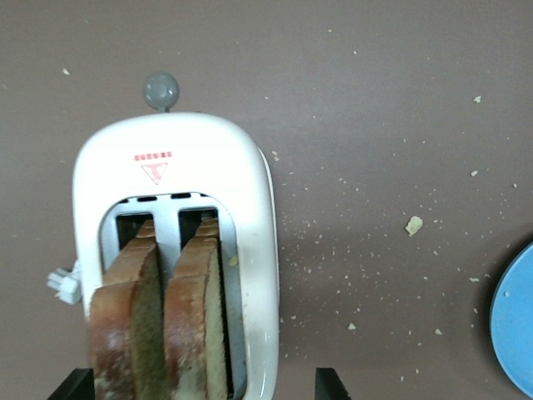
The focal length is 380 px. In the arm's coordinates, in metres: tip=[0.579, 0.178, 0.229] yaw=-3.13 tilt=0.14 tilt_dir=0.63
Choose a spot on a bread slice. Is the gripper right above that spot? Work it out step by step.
Bread slice: pixel (192, 298)
Where the gripper would land: (208, 369)
Error right in the picture: about -0.008 m
Error up in the picture: about 0.031 m
Picture right, in the arm's axes = (cos(yaw), sin(yaw)) = (cos(-3.13), sin(-3.13)) = (-1.000, -0.012)
Picture up, in the arm's axes = (-sin(yaw), cos(yaw)) = (0.012, -1.000)
Move = error right * picture right + error up * picture up = -0.008 * (-1.000, -0.012) + 0.031 * (0.012, -1.000) = (0.008, -0.031) m
Target = tip + move = (0.579, 0.178) + (0.008, -0.031) = (0.587, 0.147) m
Distance to move = sqrt(0.008^2 + (-0.031)^2) = 0.032 m
Lined up (within 0.02 m)? 0.032 >= 0.02, so no
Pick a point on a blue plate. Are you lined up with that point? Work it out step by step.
Blue plate: pixel (513, 312)
Where the gripper would land: (208, 369)
Error right in the picture: about 0.268 m
Error up in the picture: about -0.056 m, after correcting for the viewing angle (in raw pixels, the point is above the landing spot)
Picture right, in the arm's axes = (cos(yaw), sin(yaw)) = (cos(-3.13), sin(-3.13)) = (-1.000, -0.012)
Picture up, in the arm's axes = (-sin(yaw), cos(yaw)) = (0.012, -1.000)
Move = error right * picture right + error up * picture up = 0.268 * (-1.000, -0.012) + (-0.056) * (0.012, -1.000) = (-0.269, 0.053) m
Target = tip + move = (0.579, 0.178) + (-0.269, 0.053) = (0.310, 0.231) m
Distance to move = sqrt((-0.269)^2 + 0.053^2) = 0.274 m
Lined up (within 0.02 m)? 0.274 >= 0.02, so no
